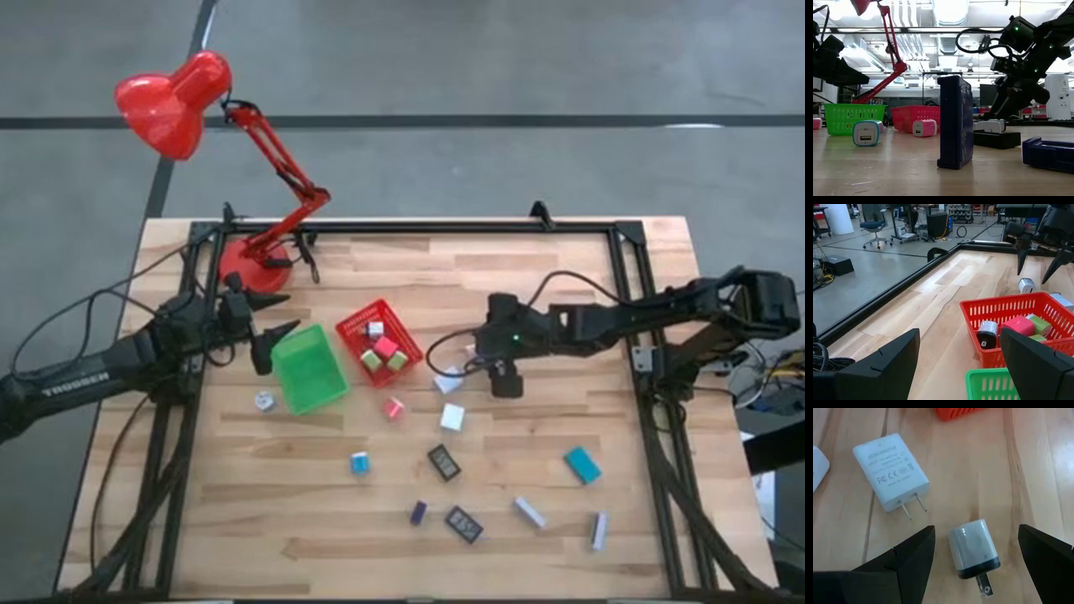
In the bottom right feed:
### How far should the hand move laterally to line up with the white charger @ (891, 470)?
Probably 6.2cm to the left.

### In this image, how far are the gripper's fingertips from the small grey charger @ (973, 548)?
It's 1.8cm.

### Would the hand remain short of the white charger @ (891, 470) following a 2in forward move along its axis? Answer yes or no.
No.

